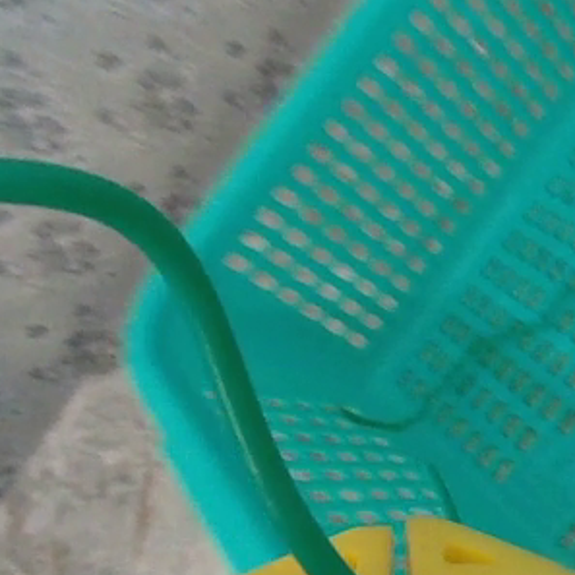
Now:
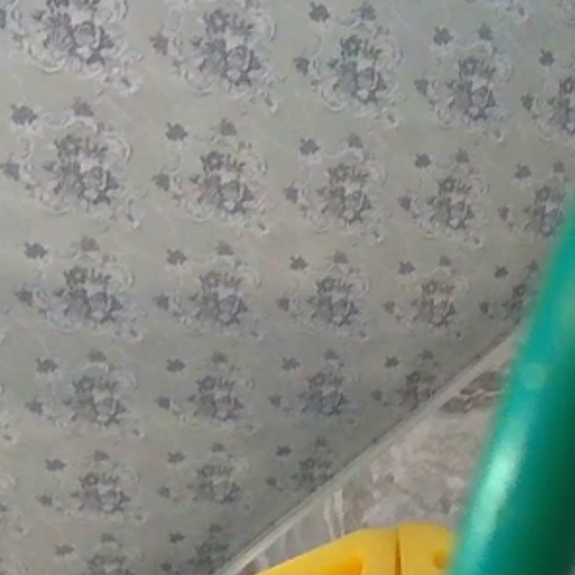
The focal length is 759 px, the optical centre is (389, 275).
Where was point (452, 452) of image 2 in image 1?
[104, 422]
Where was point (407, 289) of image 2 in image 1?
[14, 241]
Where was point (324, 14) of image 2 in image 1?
out of view
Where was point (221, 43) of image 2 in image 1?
out of view
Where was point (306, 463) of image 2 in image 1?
out of view
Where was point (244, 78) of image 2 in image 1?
out of view
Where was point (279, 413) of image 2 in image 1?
out of view
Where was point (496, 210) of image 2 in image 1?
[94, 116]
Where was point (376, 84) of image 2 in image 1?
out of view
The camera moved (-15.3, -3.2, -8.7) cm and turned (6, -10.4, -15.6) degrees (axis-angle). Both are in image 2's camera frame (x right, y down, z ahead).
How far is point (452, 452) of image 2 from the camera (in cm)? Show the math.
In image 1: (104, 422)
Lens distortion: small
Without the rotation = (104, 422) rotated by (-6, 10.4, 15.6) degrees = (209, 433)
Disparity in x = 209 - 452 = -243 px
Pixels from centre = 209 - 389 = -180 px
Depth = (focal length * move right - pixels from centre * move ahead) / disparity = (759 * (-15.3) - (-180) * (-8.7)) / (-243) = (-11612.7 - 1566) / (-243) = -13178.7 / (-243) = 54.2 cm
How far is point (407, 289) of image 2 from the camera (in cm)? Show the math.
In image 1: (14, 241)
Lens distortion: small
Without the rotation = (14, 241) rotated by (-6, 10.4, 15.6) degrees = (183, 245)
Disparity in x = 183 - 407 = -224 px
Pixels from centre = 183 - 389 = -206 px
Depth = (focal length * move right - pixels from centre * move ahead) / disparity = (759 * (-15.3) - (-206) * (-8.7)) / (-224) = (-11612.7 - 1792.2) / (-224) = -13404.9 / (-224) = 59.8 cm
